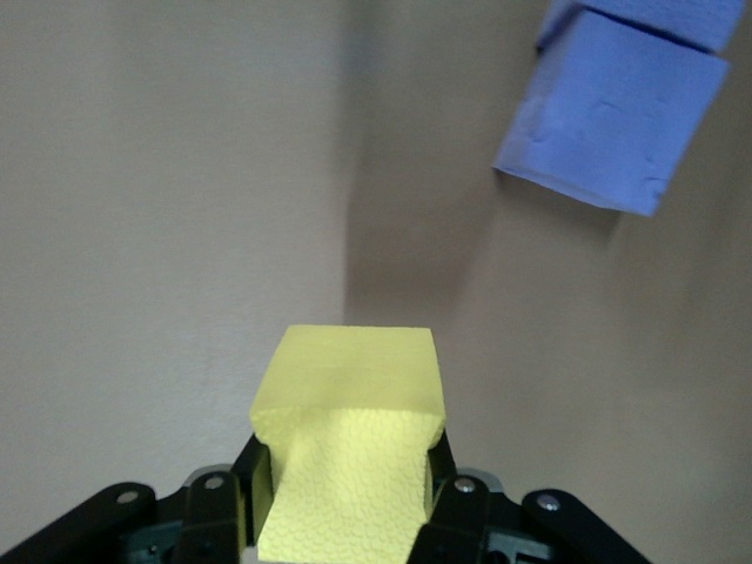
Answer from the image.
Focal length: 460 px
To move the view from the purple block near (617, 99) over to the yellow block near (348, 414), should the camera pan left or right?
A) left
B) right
A

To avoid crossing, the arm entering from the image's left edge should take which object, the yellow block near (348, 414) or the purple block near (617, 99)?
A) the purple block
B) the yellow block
B

